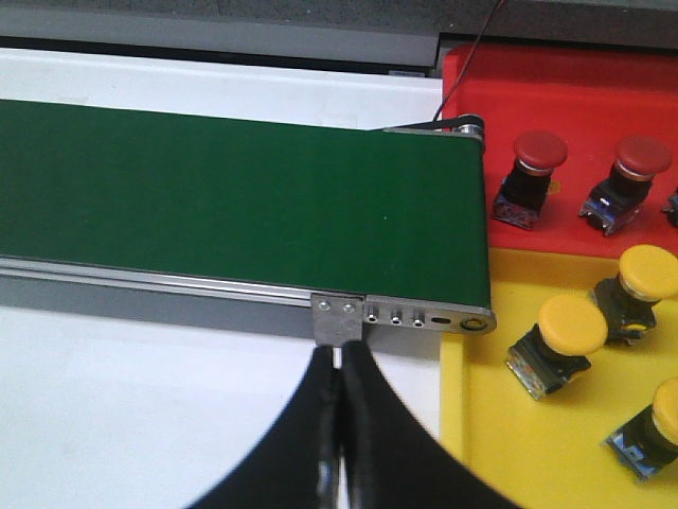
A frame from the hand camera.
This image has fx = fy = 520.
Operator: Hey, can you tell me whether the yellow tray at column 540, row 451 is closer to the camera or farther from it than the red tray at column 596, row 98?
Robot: Closer.
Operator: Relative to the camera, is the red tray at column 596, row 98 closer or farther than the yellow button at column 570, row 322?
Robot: Farther.
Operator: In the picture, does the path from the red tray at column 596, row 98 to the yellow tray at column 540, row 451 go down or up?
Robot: Down.
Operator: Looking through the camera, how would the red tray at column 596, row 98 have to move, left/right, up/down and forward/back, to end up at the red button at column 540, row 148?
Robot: Left: 11.1 cm; down: 7.7 cm; back: 14.6 cm.
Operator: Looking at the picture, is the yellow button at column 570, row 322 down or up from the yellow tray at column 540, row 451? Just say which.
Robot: Up.
